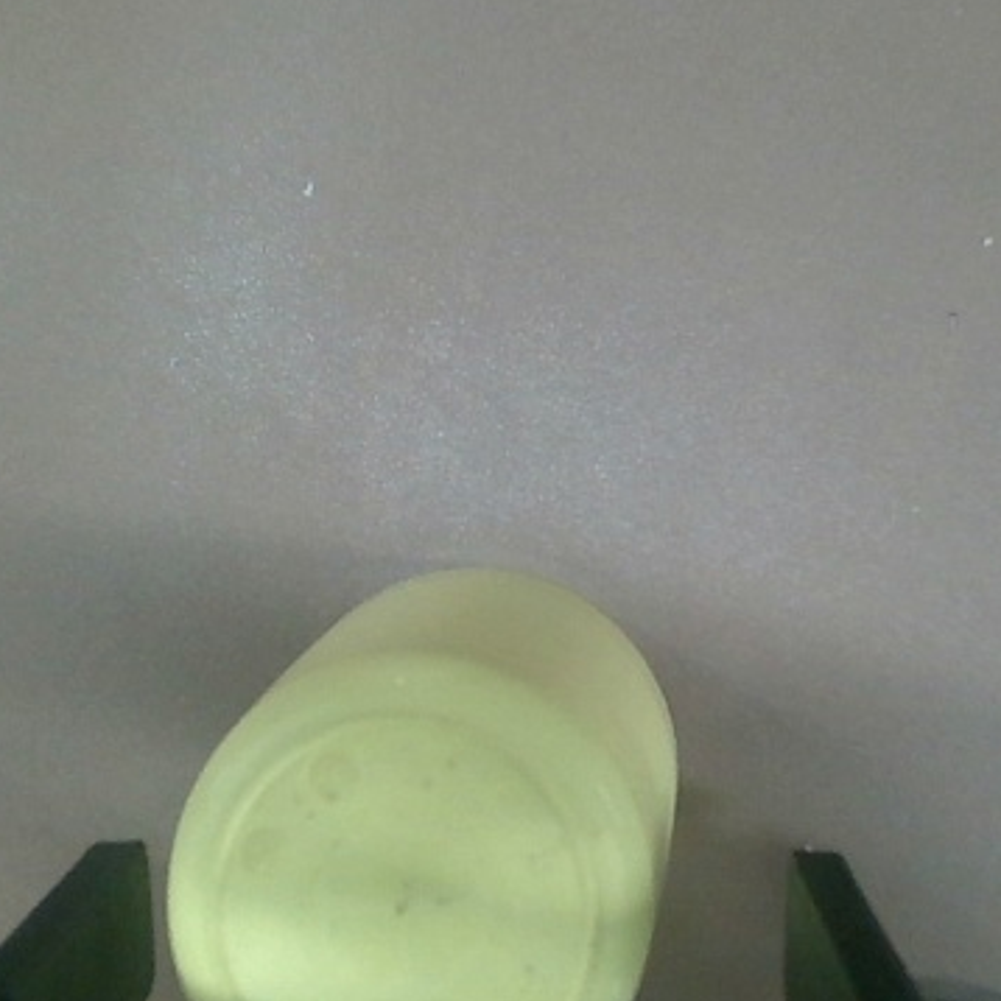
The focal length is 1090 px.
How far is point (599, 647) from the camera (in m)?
0.191
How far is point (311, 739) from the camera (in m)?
0.118
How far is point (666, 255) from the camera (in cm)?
20.6
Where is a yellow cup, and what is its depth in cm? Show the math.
Pixel: (420, 851)
Endpoints: (189, 802), (655, 909)
Span in the image = sqrt((655 - 189)^2 + (909 - 802)^2) = 478 px
True span: about 5.4 cm
Distance from the camera = focal length * true span / span in the image = 1090 * 5.4 / 478 = 12.3 cm
